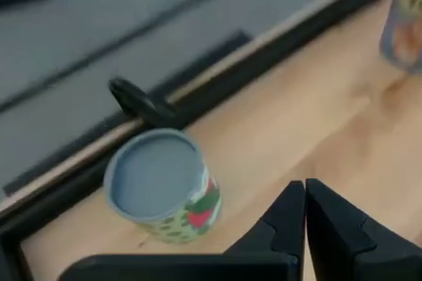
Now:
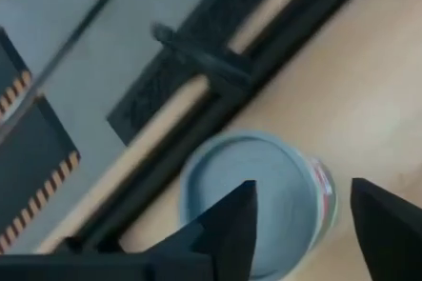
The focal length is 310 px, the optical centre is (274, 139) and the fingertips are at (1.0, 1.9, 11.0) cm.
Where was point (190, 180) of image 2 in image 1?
[118, 164]
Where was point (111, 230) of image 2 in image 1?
[12, 229]
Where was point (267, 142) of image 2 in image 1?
[182, 140]
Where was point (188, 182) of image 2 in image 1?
[116, 164]
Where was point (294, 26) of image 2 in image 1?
[211, 93]
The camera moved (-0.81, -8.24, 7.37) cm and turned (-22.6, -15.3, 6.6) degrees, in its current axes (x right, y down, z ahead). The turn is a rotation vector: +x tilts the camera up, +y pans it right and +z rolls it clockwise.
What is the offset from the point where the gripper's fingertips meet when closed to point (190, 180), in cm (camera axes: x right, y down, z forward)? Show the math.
Same point in image 1: (118, 164)
Lens distortion: small
With the camera's turn undone = (118, 164) rotated by (22.6, 15.3, -6.6) degrees = (205, 54)
Parallax in y = 54 - 180 = -126 px
Pixels from centre = 54 - 139 = -85 px
Depth = (focal length * move down - pixels from centre * move ahead) / parallax = (310 * (-8.24) - (-85) * 7.37) / (-126) = (-2554.4 - (-626.45)) / (-126) = -1927.95 / (-126) = 15.3 cm
Right of the camera = (x - centre x) * depth / focal length = (190 - 274) * 15.3 / 310 = -4.1 cm
Down from the camera = (y - centre y) * depth / focal length = (180 - 139) * 15.3 / 310 = 2.0 cm
From the fingertips = (right, down, depth) - fingertips = (-4.1, 2.0, 15.3) - (1.0, 1.9, 11.0) = (-5.1, 0.1, 4.3) cm
Would closing now pinch that exact spot? no
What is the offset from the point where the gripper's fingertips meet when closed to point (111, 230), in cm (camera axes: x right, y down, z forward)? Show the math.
Same point in image 1: (12, 229)
Lens distortion: small
With the camera's turn undone = (12, 229) rotated by (22.6, 15.3, -6.6) degrees = (141, 119)
Parallax in y = 119 - 230 = -111 px
Pixels from centre = 119 - 139 = -20 px
Depth = (focal length * move down - pixels from centre * move ahead) / parallax = (310 * (-8.24) - (-20) * 7.37) / (-111) = (-2554.4 - (-147.4)) / (-111) = -2407 / (-111) = 21.7 cm
Right of the camera ≈ -11.6 cm
Down from the camera ≈ 6.5 cm
From the fingertips = (right, down, depth) - fingertips = (-11.6, 6.5, 21.7) - (1.0, 1.9, 11.0) = (-12.6, 4.6, 10.7) cm
Would closing now pinch that exact spot? no
